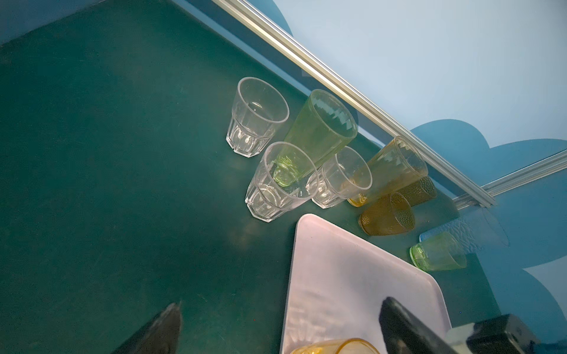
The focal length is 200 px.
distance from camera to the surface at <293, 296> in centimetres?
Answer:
26.7
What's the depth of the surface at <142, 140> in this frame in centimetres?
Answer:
25.9
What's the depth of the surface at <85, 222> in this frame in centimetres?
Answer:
19.6
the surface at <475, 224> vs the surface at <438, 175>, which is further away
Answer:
surface at <438, 175>
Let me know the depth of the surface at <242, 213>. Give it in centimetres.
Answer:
28.4
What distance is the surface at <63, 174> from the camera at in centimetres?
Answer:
20.4
